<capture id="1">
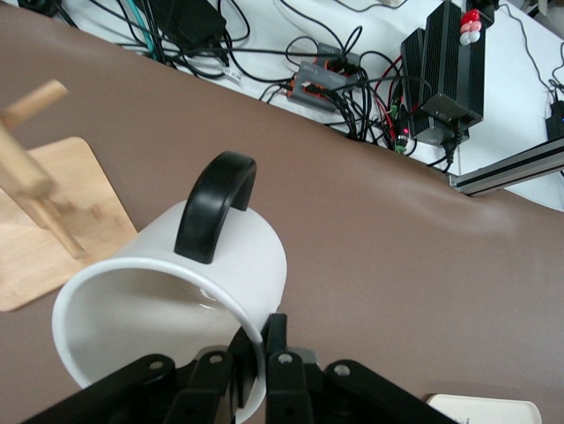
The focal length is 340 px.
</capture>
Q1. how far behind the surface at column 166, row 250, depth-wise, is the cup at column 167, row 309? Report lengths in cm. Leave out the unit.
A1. 7.2

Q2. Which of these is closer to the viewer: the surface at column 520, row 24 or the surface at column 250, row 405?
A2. surface at column 250, row 405

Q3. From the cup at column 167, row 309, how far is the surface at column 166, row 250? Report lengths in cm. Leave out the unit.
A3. 8.8

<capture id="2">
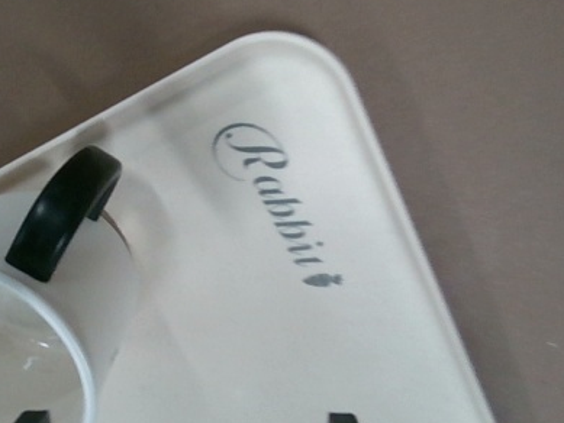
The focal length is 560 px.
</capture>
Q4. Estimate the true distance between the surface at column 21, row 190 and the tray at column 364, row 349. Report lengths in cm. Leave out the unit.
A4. 17.5

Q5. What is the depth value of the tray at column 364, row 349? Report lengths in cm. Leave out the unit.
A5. 27.1

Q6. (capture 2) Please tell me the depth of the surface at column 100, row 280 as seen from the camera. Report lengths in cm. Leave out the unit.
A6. 21.0

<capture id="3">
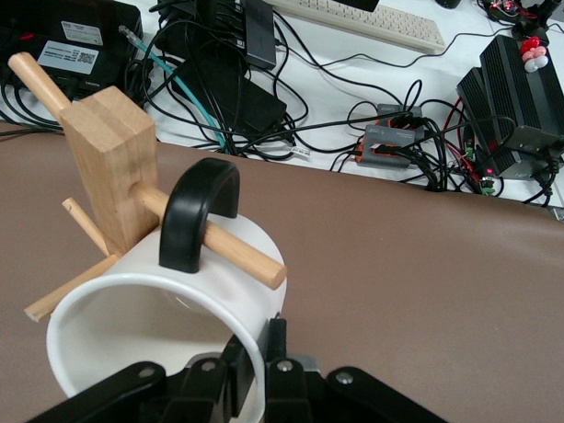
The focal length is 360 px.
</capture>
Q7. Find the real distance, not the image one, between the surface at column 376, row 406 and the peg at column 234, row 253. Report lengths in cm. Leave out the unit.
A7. 7.0

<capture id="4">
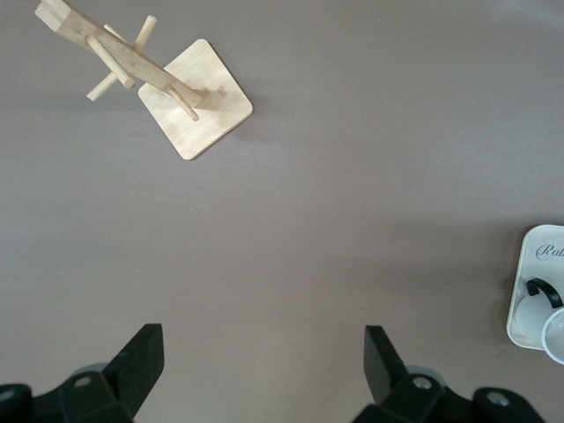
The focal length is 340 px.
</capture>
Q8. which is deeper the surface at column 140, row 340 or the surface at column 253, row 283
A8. surface at column 253, row 283

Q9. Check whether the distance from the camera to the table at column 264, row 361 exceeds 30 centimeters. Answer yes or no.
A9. yes

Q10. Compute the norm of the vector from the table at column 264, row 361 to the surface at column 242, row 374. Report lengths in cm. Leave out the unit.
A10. 5.5

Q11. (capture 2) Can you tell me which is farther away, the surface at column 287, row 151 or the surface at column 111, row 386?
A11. surface at column 111, row 386

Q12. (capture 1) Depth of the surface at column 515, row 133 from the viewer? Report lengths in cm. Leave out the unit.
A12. 91.7

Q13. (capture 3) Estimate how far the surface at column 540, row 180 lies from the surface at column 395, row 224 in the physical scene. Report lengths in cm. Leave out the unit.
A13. 34.7

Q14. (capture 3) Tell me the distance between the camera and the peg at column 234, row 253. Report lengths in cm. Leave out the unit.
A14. 13.5

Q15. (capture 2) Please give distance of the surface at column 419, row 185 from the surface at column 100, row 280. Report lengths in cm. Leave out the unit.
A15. 13.9

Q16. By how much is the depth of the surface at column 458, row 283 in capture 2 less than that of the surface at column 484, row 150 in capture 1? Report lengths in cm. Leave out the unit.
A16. 57.5

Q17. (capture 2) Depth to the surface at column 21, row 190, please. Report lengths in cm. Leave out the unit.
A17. 23.7

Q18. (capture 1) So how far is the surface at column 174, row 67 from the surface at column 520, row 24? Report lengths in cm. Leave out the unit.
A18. 115.0

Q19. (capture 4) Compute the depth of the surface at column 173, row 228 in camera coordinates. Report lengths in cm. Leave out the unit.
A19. 66.1

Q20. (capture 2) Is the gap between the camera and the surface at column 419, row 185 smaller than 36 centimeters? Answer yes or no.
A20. yes

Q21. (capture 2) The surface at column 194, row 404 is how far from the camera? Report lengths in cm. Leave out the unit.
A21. 28.2

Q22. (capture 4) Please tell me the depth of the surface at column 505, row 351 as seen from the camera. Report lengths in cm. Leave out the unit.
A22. 61.4

